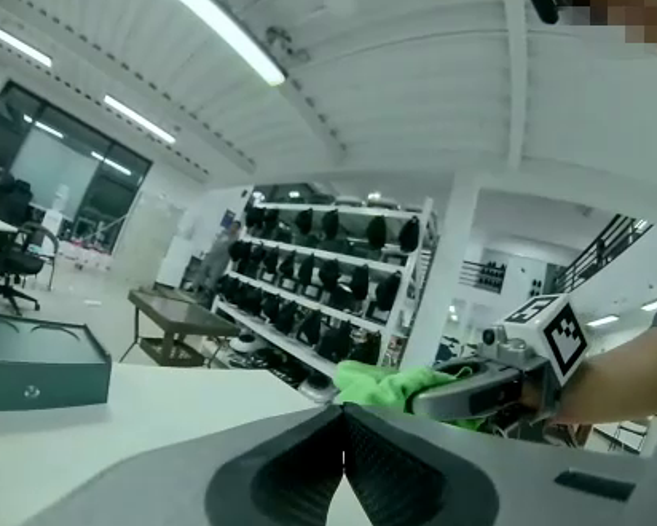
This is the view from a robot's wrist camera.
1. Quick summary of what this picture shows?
A wide-angle gripper view of a big indoor workspace, with a second gripper holding bright green fabric by a white table and a rack of dark items behind.
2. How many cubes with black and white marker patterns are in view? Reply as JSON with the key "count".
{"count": 1}
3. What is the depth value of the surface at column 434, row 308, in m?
1.82 m.
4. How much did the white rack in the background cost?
Can't tell the rack's price from a photo.
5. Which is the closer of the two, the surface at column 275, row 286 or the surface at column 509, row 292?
The surface at column 275, row 286.
